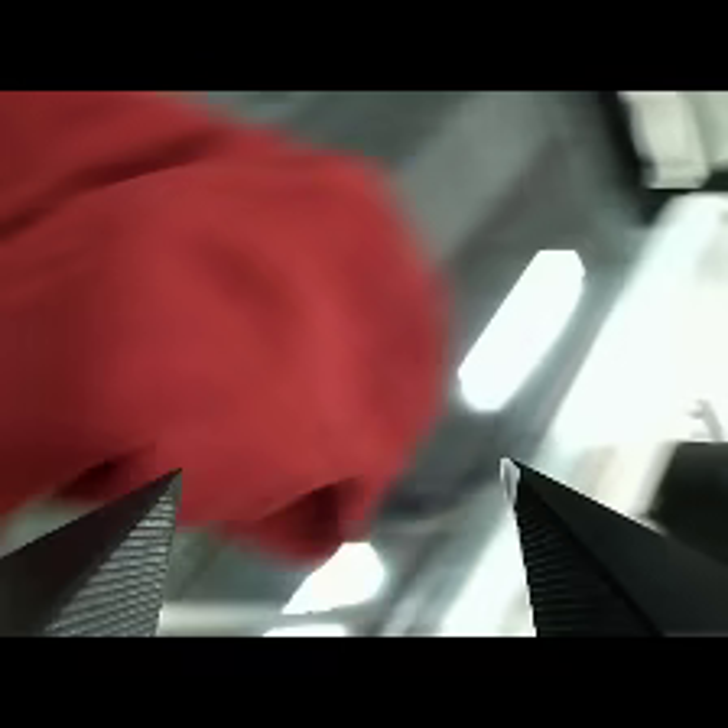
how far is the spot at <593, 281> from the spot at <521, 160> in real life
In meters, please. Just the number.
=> 0.128
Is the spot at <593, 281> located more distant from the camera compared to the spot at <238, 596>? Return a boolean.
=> True
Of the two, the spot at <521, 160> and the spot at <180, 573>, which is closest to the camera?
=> spot at <180, 573>
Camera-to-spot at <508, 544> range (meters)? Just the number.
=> 0.545
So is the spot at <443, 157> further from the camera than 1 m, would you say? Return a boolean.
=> False
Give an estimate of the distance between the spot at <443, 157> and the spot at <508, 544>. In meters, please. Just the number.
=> 0.266
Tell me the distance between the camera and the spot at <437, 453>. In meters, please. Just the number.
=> 0.493
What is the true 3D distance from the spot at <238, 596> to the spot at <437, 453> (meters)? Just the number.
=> 0.166
